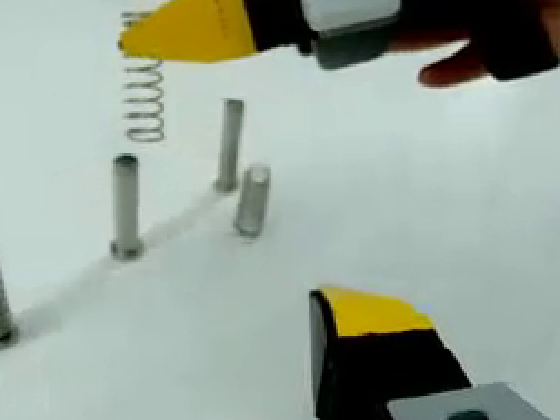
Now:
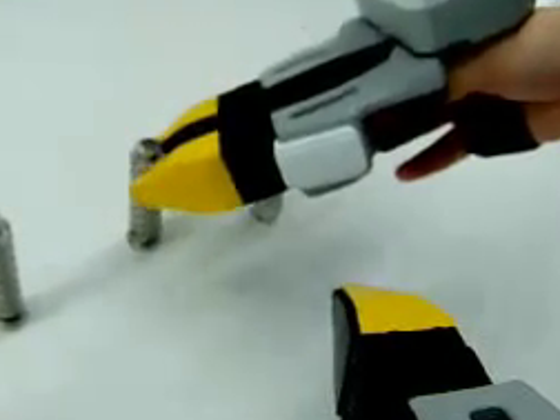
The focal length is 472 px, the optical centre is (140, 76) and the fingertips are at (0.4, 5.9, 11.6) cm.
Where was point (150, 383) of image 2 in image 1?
[138, 392]
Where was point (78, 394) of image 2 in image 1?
[71, 406]
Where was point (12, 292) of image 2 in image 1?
[1, 312]
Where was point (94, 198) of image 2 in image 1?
[79, 217]
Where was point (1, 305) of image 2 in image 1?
out of view
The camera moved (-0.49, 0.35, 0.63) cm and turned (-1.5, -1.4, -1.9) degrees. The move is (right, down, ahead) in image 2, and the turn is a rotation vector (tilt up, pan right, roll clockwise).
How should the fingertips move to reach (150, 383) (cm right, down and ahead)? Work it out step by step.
Same point in image 1: (138, 392)
Lens distortion: too large to triangulate
Depth ≈ 15.3 cm
Right of the camera ≈ 0.4 cm
Down from the camera ≈ 11.7 cm
Offset = (right, down, depth) - fingertips = (0.4, 11.7, 15.3) - (0.4, 5.9, 11.6) = (0.0, 5.8, 3.7) cm
Would closing now pinch that exact spot? no
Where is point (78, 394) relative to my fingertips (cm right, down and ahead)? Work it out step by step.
Same point in image 1: (71, 406)
Lens distortion: too large to triangulate
Depth ≈ 14.7 cm
Right of the camera ≈ -2.3 cm
Down from the camera ≈ 11.9 cm
Offset = (right, down, depth) - fingertips = (-2.3, 11.9, 14.7) - (0.4, 5.9, 11.6) = (-2.7, 6.0, 3.1) cm
Would closing now pinch that exact spot? no
